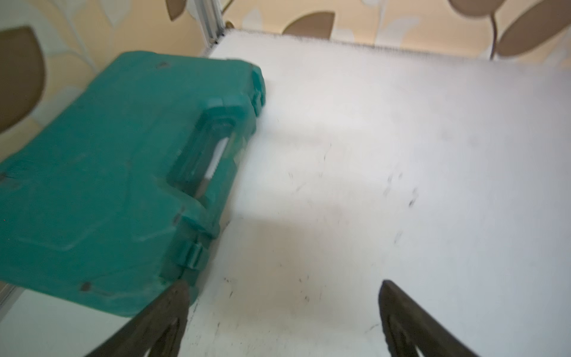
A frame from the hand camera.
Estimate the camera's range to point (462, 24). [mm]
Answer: 324 mm.
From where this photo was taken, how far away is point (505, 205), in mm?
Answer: 192 mm.
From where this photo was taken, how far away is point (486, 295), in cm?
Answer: 15.6 cm.
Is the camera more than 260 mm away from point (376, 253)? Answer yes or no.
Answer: No.
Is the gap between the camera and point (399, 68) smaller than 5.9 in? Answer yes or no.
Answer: No.
